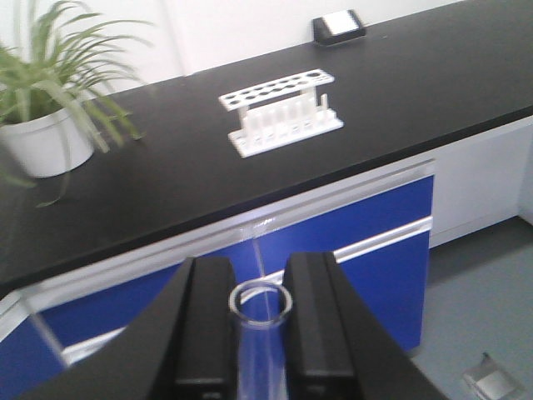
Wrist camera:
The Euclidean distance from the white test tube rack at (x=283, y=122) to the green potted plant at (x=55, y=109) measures 436 mm.
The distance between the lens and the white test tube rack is 809 mm.
